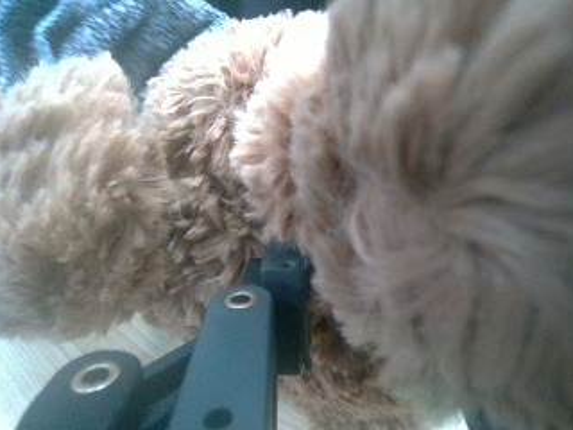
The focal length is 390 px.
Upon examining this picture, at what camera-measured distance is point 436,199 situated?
60 millimetres

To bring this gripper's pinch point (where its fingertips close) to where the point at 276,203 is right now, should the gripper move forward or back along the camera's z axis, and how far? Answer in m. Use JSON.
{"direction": "back", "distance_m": 0.027}

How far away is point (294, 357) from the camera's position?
83mm

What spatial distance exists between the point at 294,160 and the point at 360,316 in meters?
0.033

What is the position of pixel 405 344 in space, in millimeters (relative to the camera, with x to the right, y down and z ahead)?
(21, 23, 68)

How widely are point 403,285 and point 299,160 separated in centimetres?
3.1

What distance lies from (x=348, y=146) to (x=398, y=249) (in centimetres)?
2.0

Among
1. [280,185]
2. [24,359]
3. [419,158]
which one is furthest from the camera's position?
[24,359]

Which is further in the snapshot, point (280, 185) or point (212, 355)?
point (280, 185)

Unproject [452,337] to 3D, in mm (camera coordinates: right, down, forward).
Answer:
(27, 20, 61)

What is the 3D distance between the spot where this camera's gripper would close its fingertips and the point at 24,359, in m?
0.182

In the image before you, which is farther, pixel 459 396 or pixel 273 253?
pixel 273 253

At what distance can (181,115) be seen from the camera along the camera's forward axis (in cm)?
9.7

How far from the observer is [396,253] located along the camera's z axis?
0.218 feet

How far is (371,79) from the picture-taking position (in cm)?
6.4

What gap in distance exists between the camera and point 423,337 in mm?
65

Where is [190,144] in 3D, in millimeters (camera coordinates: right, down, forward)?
(-23, -17, 96)

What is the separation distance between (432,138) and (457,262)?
0.77 inches

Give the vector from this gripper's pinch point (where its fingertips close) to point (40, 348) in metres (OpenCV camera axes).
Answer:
(-0.140, 0.058, 0.092)

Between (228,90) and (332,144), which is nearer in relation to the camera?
(332,144)

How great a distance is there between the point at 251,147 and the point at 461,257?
0.160 feet

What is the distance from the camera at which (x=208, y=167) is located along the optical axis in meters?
0.097

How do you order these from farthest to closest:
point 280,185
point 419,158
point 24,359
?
point 24,359
point 280,185
point 419,158

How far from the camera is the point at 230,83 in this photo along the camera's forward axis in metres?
0.098

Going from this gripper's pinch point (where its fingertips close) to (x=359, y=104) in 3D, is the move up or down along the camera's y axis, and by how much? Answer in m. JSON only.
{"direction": "up", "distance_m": 0.027}

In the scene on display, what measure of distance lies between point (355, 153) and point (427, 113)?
0.015 metres

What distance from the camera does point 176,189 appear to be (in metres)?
0.096
